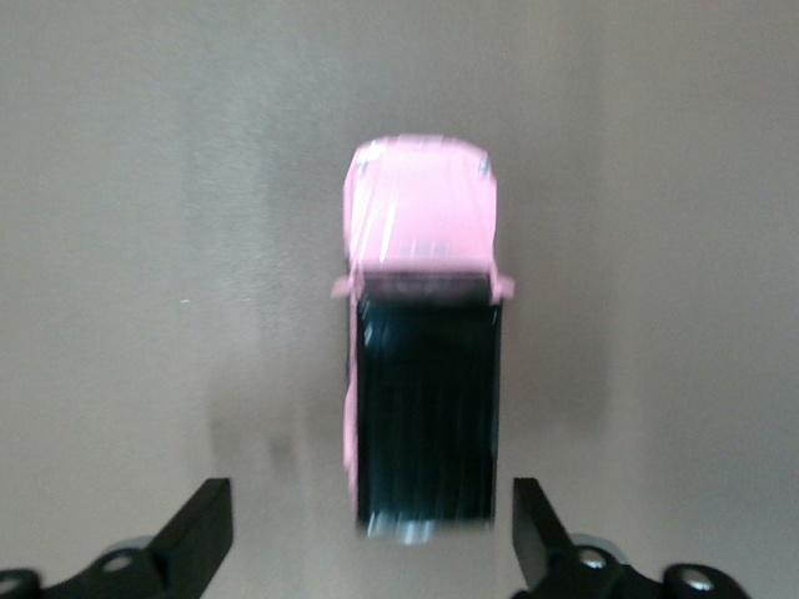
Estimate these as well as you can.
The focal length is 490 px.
The sideways and vertical offset from the gripper's axis to the pink jeep toy is 1.7 centimetres to the right and 6.9 centimetres up.
The depth of the pink jeep toy is 13.3 centimetres.
